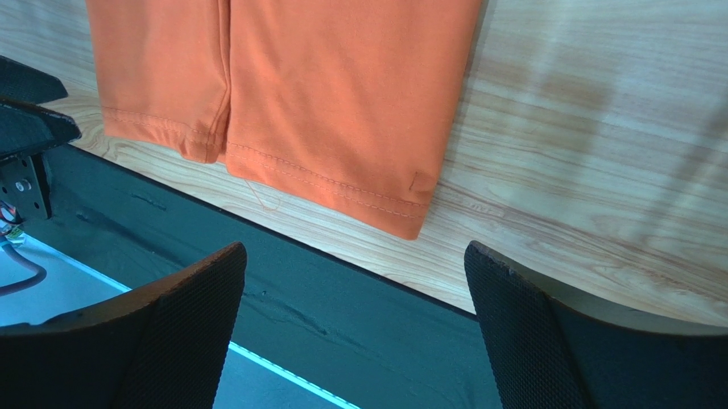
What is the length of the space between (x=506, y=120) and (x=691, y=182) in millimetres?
73

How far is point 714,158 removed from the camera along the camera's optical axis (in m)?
0.14

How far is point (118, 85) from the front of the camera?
217 millimetres

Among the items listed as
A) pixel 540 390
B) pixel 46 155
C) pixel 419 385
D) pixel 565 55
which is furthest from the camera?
pixel 46 155

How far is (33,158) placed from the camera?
11.35 inches

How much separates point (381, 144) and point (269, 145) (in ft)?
0.20

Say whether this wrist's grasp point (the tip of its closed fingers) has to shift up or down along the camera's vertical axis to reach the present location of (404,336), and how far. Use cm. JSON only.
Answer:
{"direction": "down", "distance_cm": 6.4}

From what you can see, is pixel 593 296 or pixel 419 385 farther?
pixel 419 385

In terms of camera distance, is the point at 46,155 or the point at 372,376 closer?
the point at 372,376

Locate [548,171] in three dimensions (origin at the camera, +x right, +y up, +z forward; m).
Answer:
(0.082, 0.014, 0.158)

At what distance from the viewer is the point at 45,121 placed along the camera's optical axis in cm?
18.1

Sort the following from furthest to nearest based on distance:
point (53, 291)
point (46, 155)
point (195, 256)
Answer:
point (53, 291) > point (46, 155) > point (195, 256)

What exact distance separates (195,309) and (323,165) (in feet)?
0.34

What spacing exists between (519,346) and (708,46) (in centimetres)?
12.1

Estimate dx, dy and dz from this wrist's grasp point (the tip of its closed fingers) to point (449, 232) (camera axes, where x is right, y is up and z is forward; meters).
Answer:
(0.047, 0.002, 0.038)

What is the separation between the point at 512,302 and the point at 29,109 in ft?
0.75

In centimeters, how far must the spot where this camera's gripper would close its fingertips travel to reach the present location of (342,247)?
7.0

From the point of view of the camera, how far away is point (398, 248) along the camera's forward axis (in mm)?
204

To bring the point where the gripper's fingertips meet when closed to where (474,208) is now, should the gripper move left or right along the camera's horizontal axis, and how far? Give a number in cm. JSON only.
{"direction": "right", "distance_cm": 5.6}

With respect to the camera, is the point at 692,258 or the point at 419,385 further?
the point at 419,385

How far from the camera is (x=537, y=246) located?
0.17 metres

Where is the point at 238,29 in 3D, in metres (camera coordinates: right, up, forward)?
(-0.060, 0.086, 0.180)

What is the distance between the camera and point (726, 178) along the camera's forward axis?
0.446ft

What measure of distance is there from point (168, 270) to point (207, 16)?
194 mm

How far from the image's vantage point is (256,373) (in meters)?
0.30

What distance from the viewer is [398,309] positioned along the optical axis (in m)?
0.22

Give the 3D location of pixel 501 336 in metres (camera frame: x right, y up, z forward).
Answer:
(0.044, -0.041, 0.112)
